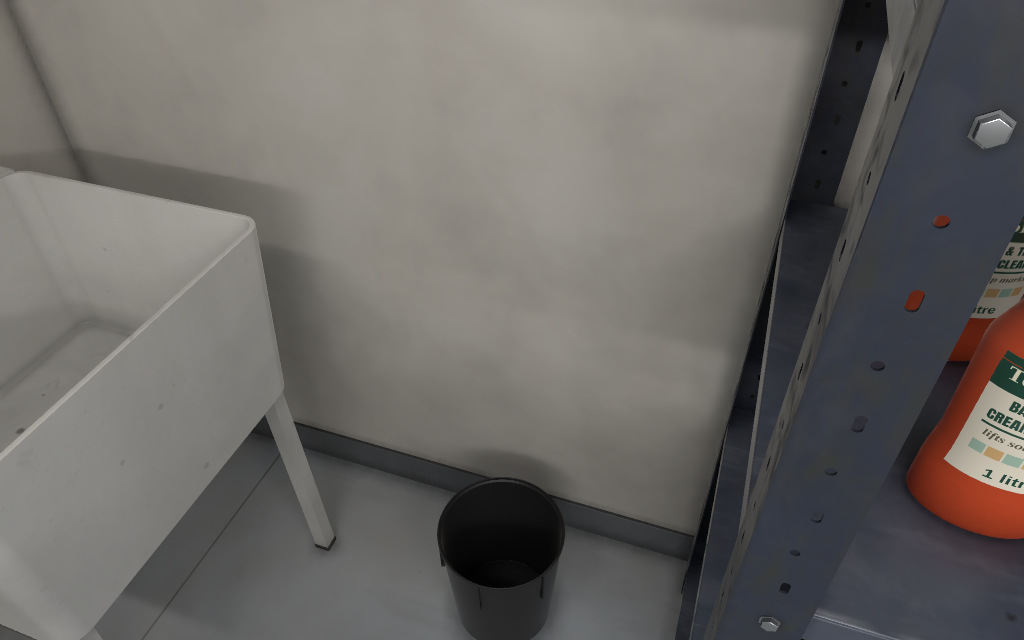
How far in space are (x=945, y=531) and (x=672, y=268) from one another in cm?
62.1

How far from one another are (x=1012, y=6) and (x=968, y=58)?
2.1 cm

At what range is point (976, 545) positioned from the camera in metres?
0.589

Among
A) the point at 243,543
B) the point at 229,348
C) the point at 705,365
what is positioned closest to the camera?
the point at 229,348

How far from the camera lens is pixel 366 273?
1400 millimetres

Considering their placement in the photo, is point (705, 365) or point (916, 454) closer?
point (916, 454)

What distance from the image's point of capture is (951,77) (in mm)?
290

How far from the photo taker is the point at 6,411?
4.051ft

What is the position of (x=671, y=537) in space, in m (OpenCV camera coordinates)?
(0.343, 0.468, 1.581)

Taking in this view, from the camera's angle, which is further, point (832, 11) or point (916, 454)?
point (832, 11)

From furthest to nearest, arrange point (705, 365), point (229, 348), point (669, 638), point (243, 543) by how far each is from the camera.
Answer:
point (243, 543) → point (669, 638) → point (705, 365) → point (229, 348)

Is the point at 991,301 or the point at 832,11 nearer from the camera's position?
the point at 991,301

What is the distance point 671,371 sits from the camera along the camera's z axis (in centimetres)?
129.3

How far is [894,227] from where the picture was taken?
337mm

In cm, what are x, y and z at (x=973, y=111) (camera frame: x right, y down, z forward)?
(18.6, -8.4, 29.5)

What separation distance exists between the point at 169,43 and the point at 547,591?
117.3 centimetres

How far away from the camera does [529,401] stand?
1473mm

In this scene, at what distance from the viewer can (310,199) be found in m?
1.328

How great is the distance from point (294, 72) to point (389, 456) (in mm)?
933

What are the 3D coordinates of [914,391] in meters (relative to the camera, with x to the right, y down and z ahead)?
(0.213, 0.038, 0.389)

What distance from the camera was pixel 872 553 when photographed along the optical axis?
0.584 meters

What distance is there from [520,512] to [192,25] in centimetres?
107.0

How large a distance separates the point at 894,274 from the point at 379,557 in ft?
4.838
